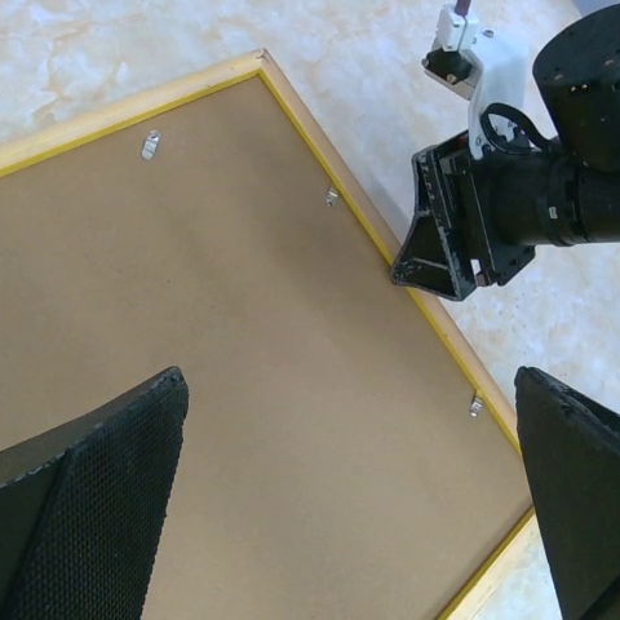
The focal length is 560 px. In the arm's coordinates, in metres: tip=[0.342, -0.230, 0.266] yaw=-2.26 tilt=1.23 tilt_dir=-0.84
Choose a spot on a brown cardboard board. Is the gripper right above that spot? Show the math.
Brown cardboard board: at (115, 265)
Where the gripper would land: (210, 453)
Offset right in the picture: about -0.073 m
Offset up in the picture: about 0.116 m
Picture right, in the arm's axes = (cos(yaw), sin(yaw)) = (cos(-2.26), sin(-2.26)) = (-0.636, -0.772)
Picture up, in the arm's axes = (-sin(yaw), cos(yaw)) = (0.772, -0.636)
Move = offset right * picture right + offset up * picture up = -0.073 * (-0.636, -0.772) + 0.116 * (0.772, -0.636) = (0.136, -0.017) m
Goal = tip + move = (0.342, -0.230) + (0.136, -0.017) = (0.478, -0.247) m
Length of the move = sqrt(0.136^2 + (-0.017)^2) = 0.137 m
Lined up (within 0.02 m)? 0.137 >= 0.02, so no
